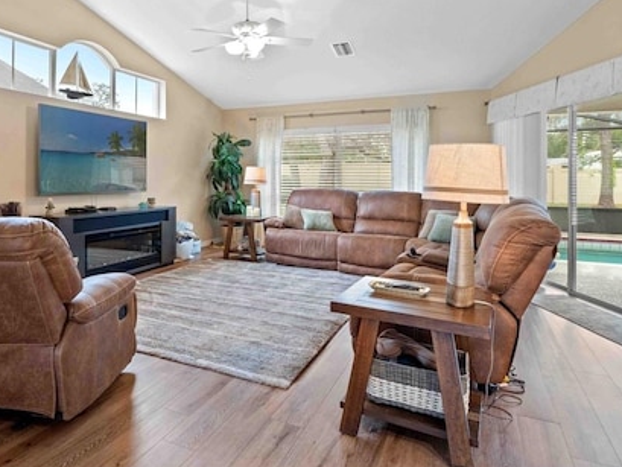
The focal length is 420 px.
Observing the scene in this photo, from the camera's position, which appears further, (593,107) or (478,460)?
(593,107)

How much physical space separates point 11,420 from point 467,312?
2.11 m

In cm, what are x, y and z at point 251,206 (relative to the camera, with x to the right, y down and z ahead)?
(-97, -45, 650)

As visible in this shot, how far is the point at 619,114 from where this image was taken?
13.6 ft

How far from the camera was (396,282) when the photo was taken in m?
2.24

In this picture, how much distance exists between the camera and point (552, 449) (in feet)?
6.58

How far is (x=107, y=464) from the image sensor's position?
163 cm

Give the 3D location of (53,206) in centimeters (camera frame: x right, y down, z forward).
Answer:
(-281, -30, 416)

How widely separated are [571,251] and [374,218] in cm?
211

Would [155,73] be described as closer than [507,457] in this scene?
No

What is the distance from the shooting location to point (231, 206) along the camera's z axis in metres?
6.80

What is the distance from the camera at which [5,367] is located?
1721 mm

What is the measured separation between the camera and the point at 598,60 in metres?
4.18

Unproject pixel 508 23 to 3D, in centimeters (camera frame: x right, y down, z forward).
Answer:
(201, -220, 453)

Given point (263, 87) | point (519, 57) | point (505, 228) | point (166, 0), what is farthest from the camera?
point (263, 87)

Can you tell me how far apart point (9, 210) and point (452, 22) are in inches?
193

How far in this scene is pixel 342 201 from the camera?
238 inches

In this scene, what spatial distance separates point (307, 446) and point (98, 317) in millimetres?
1114

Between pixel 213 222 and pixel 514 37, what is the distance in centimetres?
502

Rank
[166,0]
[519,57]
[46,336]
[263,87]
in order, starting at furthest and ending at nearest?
1. [263,87]
2. [519,57]
3. [166,0]
4. [46,336]

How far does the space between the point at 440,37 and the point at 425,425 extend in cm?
432

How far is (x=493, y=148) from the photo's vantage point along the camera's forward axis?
6.21ft

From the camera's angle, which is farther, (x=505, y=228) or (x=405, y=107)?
(x=405, y=107)
